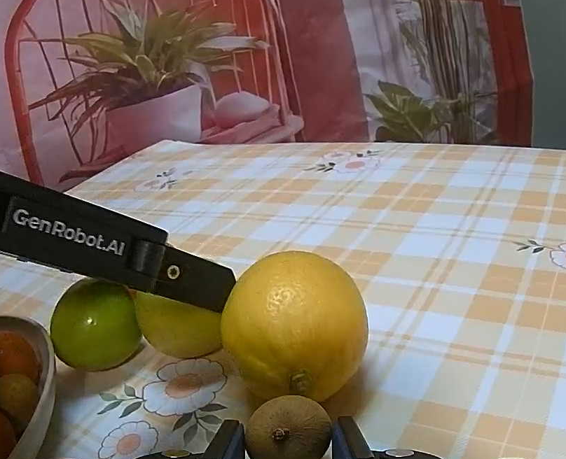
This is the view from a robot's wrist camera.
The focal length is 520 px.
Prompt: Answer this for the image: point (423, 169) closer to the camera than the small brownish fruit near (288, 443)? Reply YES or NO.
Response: NO

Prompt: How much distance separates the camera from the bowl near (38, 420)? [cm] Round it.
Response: 18 centimetres

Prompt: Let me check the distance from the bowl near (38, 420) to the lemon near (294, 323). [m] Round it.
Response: 0.11 metres

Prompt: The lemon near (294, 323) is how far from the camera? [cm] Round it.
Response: 17 centimetres

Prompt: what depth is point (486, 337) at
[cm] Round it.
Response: 21 centimetres

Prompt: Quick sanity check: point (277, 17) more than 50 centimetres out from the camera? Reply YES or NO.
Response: YES

